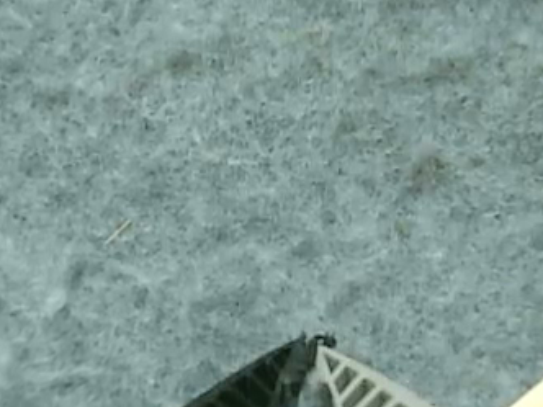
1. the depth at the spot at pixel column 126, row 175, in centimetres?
That's 14.1 centimetres.
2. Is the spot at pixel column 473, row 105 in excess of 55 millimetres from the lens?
yes
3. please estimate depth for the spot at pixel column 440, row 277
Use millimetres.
Estimated at 127 millimetres.
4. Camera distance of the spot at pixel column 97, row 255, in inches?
Depth: 5.5 inches.
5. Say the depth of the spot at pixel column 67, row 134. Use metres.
Estimated at 0.145 metres.
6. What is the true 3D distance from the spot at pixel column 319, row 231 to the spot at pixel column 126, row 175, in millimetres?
The distance is about 38 millimetres.
